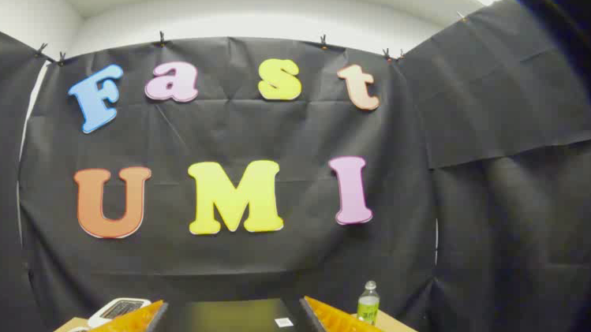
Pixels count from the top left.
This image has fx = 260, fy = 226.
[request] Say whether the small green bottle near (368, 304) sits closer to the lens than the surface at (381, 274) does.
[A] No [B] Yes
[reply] [B]
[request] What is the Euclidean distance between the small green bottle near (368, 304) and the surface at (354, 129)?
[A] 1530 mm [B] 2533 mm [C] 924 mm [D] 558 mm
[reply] [C]
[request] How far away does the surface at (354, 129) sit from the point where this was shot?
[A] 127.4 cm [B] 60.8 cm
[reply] [A]
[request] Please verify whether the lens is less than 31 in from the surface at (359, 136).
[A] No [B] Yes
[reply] [A]
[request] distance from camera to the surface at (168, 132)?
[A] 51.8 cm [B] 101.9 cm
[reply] [B]
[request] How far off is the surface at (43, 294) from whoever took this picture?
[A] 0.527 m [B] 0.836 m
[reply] [A]
